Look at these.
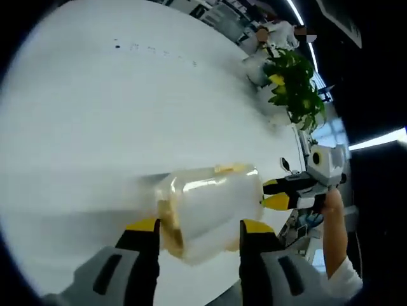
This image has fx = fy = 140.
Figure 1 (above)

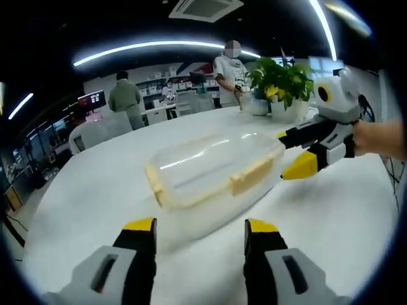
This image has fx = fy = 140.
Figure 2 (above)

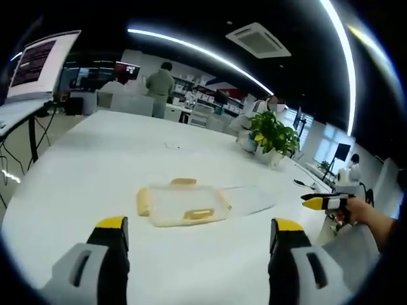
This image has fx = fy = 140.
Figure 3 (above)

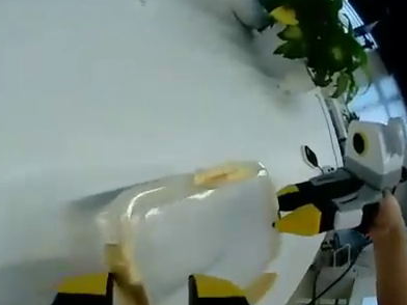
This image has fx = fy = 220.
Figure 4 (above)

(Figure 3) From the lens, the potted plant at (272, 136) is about 72 cm away.
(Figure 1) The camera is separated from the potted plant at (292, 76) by 33 cm.
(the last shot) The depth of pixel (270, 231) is 21 cm.
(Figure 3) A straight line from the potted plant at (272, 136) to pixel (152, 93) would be 209 cm long.
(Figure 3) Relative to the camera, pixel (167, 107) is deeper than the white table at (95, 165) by 255 cm.
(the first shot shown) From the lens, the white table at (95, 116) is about 14 cm away.
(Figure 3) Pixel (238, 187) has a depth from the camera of 42 cm.
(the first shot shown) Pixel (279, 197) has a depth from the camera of 18 cm.
